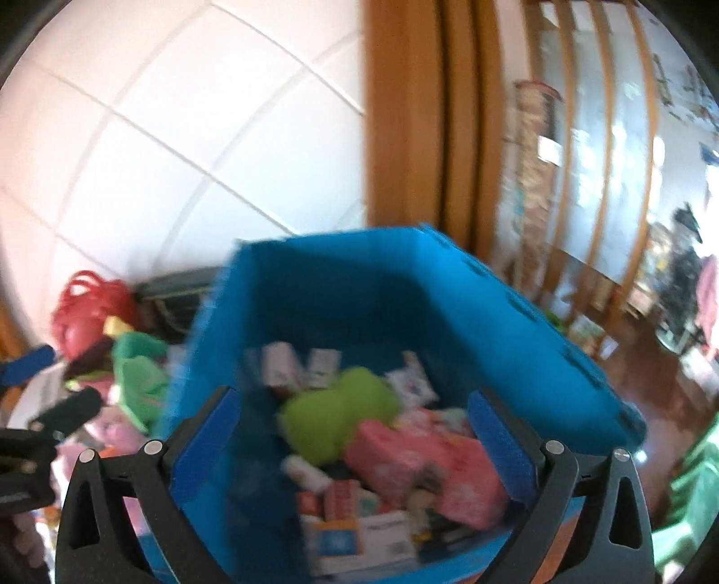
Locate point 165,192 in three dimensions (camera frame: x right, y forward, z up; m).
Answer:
(-0.518, 0.603, 0.317)

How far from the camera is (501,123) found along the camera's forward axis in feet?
2.268

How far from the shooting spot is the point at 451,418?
1.287 feet

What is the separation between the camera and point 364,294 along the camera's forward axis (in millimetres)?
628

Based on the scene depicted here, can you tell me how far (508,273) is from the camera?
1026mm

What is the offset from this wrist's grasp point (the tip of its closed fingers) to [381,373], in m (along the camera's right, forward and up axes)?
(0.064, 0.465, -0.109)

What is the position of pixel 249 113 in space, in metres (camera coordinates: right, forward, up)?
(-0.277, 0.587, 0.520)

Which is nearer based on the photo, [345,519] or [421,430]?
[345,519]

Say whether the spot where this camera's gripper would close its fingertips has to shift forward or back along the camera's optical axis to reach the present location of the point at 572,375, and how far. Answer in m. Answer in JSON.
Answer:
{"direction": "forward", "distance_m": 0.083}

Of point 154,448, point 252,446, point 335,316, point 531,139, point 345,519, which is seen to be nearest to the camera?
point 154,448

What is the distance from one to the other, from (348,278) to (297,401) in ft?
0.939

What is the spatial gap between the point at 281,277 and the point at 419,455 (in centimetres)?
42.8

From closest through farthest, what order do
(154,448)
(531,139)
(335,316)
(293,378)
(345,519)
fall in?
(154,448) < (345,519) < (293,378) < (335,316) < (531,139)

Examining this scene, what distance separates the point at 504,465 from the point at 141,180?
0.894 meters

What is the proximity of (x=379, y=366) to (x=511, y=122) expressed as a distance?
971mm

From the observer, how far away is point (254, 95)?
56.2cm

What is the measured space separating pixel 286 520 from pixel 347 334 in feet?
1.433

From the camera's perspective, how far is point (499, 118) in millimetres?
679

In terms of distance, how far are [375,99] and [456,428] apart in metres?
0.774

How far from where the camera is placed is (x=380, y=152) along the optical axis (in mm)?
685

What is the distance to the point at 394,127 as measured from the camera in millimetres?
653

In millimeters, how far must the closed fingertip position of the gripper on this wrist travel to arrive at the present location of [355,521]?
288

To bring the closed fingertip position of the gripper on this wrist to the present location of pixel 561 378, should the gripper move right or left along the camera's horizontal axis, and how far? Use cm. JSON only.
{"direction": "right", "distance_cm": 22.2}

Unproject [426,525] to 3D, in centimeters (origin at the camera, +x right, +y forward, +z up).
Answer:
(9.8, 27.5, -29.0)

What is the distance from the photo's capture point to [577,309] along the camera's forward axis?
1009mm

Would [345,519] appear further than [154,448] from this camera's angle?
Yes

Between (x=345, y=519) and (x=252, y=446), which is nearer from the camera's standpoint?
(x=345, y=519)
